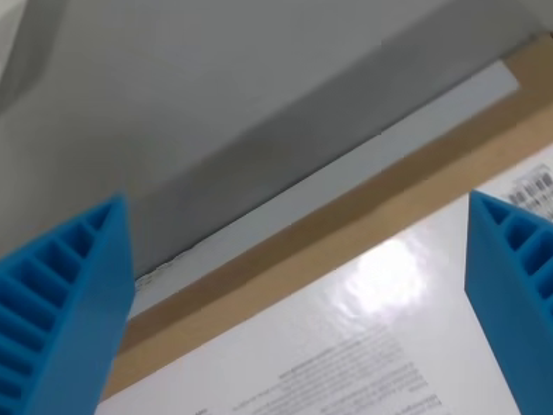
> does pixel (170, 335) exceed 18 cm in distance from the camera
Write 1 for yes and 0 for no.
1
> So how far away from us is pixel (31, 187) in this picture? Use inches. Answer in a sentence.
Pixel (31, 187) is at a depth of 14.2 in.
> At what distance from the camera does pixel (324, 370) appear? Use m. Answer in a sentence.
Relative to the camera, pixel (324, 370) sits at a depth of 0.326 m.
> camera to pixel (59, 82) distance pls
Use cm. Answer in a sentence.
The estimated depth of pixel (59, 82) from the camera is 34.2 cm.
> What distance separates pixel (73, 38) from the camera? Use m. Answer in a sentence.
From the viewpoint of this photo, pixel (73, 38) is 0.334 m away.
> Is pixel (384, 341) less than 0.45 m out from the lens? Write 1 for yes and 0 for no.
1
